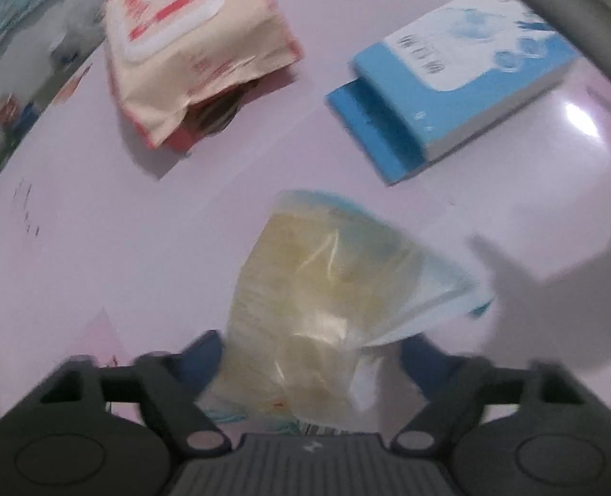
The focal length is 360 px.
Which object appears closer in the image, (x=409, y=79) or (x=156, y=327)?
(x=409, y=79)

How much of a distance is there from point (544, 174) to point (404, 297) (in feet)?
0.356

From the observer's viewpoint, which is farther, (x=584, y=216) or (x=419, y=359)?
(x=584, y=216)

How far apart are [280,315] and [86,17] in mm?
1394

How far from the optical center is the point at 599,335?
13.0 centimetres

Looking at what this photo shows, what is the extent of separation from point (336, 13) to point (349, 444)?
0.758 ft

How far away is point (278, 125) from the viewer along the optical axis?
0.190 m

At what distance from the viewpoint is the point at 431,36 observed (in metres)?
0.150

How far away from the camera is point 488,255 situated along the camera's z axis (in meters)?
0.152

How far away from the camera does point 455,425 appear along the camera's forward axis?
6.3cm

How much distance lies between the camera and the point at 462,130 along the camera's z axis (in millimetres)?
147

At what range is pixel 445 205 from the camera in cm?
16.1

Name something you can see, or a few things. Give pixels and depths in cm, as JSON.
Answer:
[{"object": "blue tissue pack", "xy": [451, 76], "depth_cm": 14.5}, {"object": "pink table", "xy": [140, 233], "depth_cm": 20.3}]

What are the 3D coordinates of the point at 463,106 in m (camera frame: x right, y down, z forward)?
(0.071, -0.065, 0.142)

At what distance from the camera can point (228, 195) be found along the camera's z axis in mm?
190

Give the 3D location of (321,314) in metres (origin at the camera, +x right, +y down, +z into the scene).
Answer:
(0.005, 0.022, 0.117)

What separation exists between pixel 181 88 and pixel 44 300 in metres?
0.191
